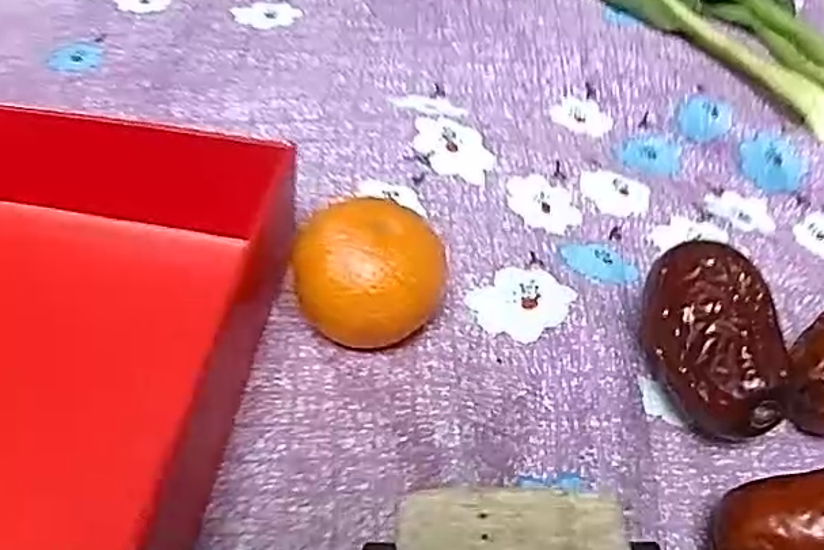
the glossy dark jujube seen at (714, 337) aperture needed ... 1.2 inches.
lens-to-glossy dark jujube seen at (714, 337) distance ... 7.2 inches.
